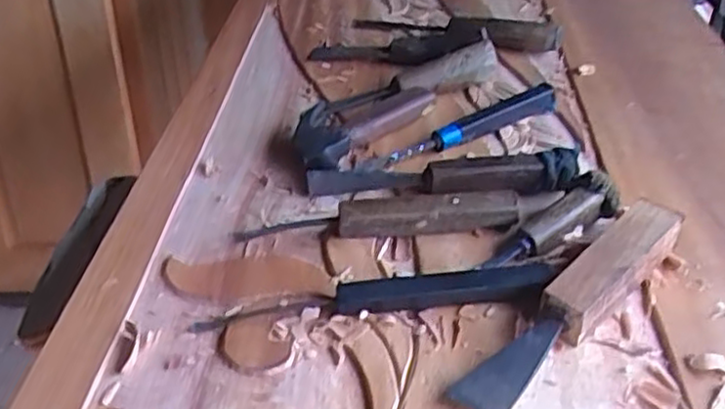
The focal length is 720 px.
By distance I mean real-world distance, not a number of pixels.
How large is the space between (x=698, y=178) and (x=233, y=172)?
408 mm

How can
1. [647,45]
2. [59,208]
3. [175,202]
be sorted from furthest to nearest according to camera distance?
[59,208]
[647,45]
[175,202]

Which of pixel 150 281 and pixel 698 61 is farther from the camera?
pixel 698 61

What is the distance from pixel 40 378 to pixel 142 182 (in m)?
0.210

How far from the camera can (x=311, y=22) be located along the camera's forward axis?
90.5 cm

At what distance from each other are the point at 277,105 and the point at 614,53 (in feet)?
1.180

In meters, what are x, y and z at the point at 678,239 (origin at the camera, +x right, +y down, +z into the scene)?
(0.235, 0.026, 0.533)

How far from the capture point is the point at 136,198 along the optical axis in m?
0.595

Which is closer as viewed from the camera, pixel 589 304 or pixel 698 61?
pixel 589 304

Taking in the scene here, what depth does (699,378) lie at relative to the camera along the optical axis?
440 millimetres

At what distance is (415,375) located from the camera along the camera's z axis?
0.448 meters

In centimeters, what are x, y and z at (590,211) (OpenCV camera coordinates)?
(17.4, 0.6, 54.8)

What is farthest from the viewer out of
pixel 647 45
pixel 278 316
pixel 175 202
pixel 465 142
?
pixel 647 45

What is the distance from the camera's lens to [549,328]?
45.8 cm

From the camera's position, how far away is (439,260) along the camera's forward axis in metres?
0.544

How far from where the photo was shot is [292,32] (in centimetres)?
87.2

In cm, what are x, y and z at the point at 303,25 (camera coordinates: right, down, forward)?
(-7.2, -21.9, 88.0)

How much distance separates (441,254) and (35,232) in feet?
4.754

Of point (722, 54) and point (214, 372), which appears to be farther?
point (722, 54)

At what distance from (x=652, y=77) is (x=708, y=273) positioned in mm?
320

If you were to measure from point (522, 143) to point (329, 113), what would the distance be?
0.619ft

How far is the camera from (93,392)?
43.7cm

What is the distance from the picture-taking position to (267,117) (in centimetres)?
72.1
